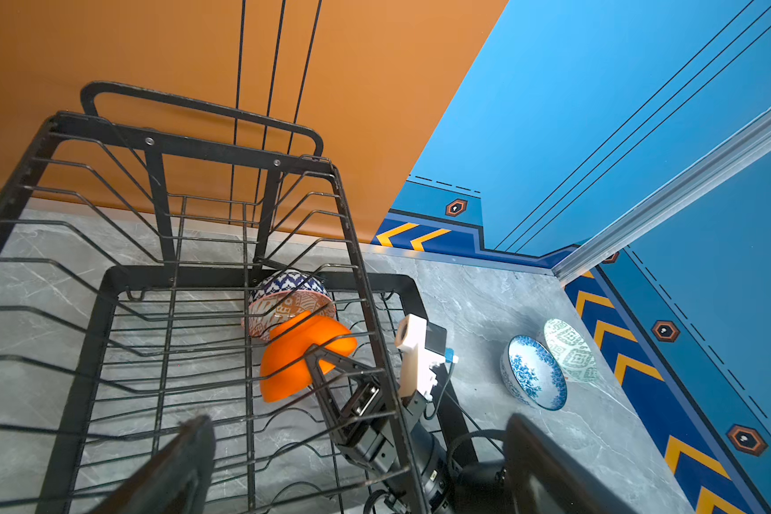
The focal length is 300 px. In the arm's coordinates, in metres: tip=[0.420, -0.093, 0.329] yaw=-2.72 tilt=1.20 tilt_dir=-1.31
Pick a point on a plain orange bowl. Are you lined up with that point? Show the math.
Plain orange bowl: at (280, 380)
Spot straight below the gripper: (248, 506)
Gap right in the image ≈ -0.001 m
Gap up in the image ≈ 0.083 m
Image right, in the arm's axes = (cos(yaw), sin(yaw)) = (cos(-2.72), sin(-2.72)) = (-0.912, -0.409)
Image up, in the arm's axes = (-sin(yaw), cos(yaw)) = (0.409, -0.912)
Move = gap right × image right + gap up × image up = -0.001 × (-0.912, -0.409) + 0.083 × (0.409, -0.912) = (0.035, -0.075) m
Target = tip + move = (0.420, -0.093) + (0.035, -0.075) = (0.455, -0.168) m
Distance to move = √(0.035² + (-0.075)²) = 0.083 m
Lined up (within 0.02 m)? 0.083 ≥ 0.02, so no
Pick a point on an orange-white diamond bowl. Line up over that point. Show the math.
Orange-white diamond bowl: at (289, 300)
Spot straight below the gripper: (248, 506)
Gap right in the image ≈ -0.004 m
Gap up in the image ≈ 0.174 m
Image right, in the arm's axes = (cos(yaw), sin(yaw)) = (cos(-2.72), sin(-2.72)) = (-0.912, -0.409)
Image up, in the arm's axes = (-sin(yaw), cos(yaw)) = (0.409, -0.912)
Move = gap right × image right + gap up × image up = -0.004 × (-0.912, -0.409) + 0.174 × (0.409, -0.912) = (0.075, -0.157) m
Target = tip + move = (0.420, -0.093) + (0.075, -0.157) = (0.495, -0.250) m
Distance to move = √(0.075² + (-0.157)²) = 0.174 m
Lined up to begin with (within 0.02 m)? 0.174 ≥ 0.02, so no
